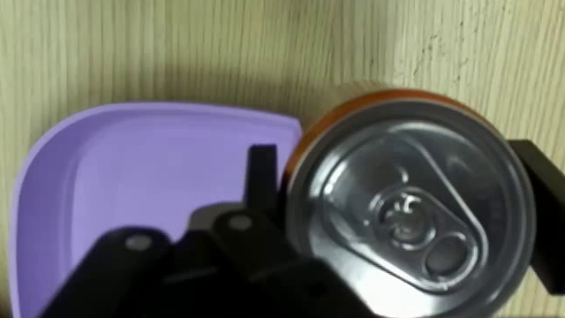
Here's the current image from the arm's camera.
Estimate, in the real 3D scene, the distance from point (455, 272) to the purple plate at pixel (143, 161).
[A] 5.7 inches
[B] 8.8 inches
B
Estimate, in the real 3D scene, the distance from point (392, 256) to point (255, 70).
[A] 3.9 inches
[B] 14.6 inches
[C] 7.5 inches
C
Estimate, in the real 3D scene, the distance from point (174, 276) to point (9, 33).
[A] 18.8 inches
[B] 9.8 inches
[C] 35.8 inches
B
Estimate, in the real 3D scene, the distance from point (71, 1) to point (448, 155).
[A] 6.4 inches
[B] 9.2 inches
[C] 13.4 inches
B
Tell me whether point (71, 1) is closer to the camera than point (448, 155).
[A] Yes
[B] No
B
